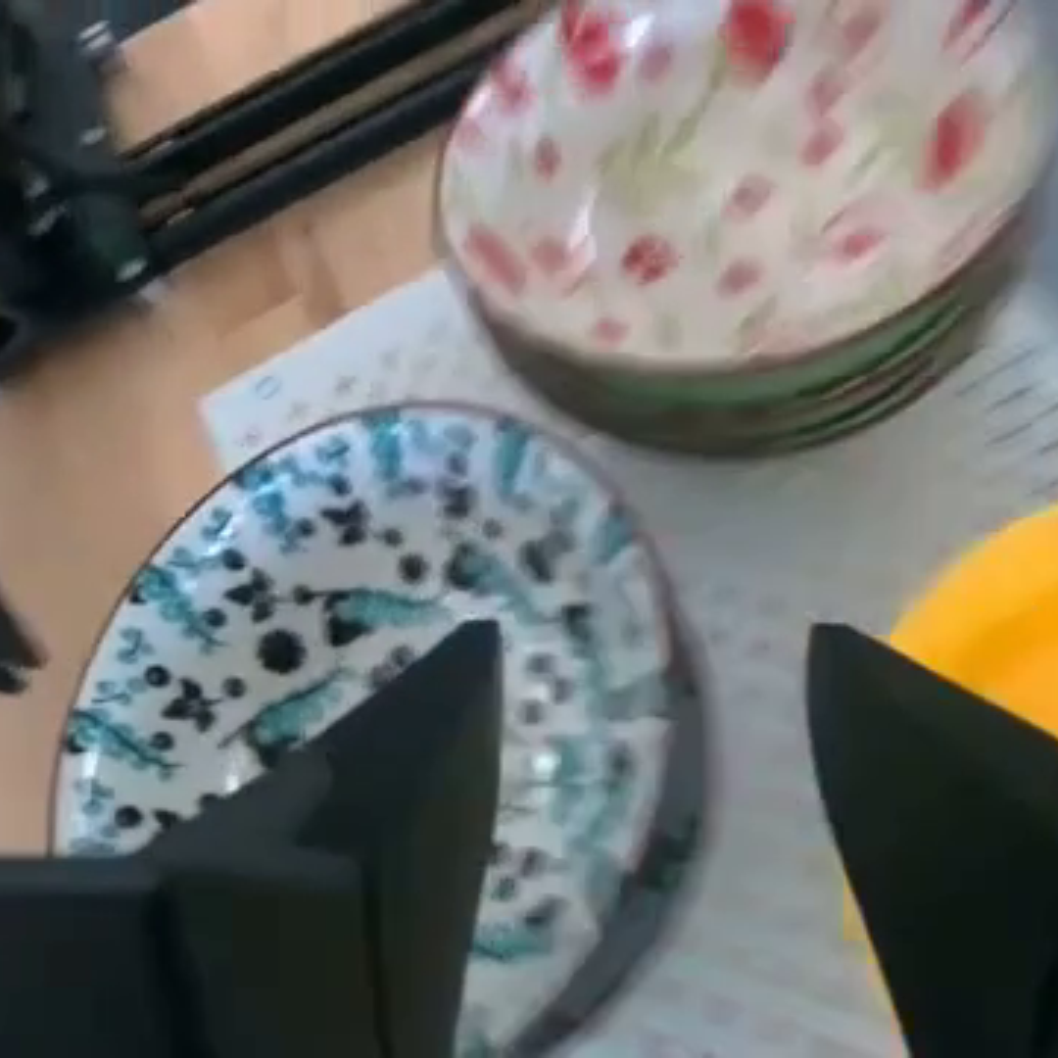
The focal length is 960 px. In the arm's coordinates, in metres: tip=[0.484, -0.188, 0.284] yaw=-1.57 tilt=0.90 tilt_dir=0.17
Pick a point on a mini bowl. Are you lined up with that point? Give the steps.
Mini bowl: at (630, 186)
Spot straight below the gripper: (723, 894)
Offset right in the picture ≈ -0.006 m
Offset up in the picture ≈ 0.161 m
Picture right, in the arm's axes = (cos(yaw), sin(yaw)) = (cos(-1.57), sin(-1.57)) = (0.001, -1.000)
Picture up, in the arm's axes = (-sin(yaw), cos(yaw)) = (1.000, 0.001)
Move = offset right × picture right + offset up × picture up = -0.006 × (0.001, -1.000) + 0.161 × (1.000, 0.001) = (0.161, 0.006) m
Goal = tip + move = (0.484, -0.188) + (0.161, 0.006) = (0.645, -0.182) m
Length of the move = √(0.161² + 0.006²) = 0.161 m
Lined up (within 0.02 m)? 0.161 ≥ 0.02, so no
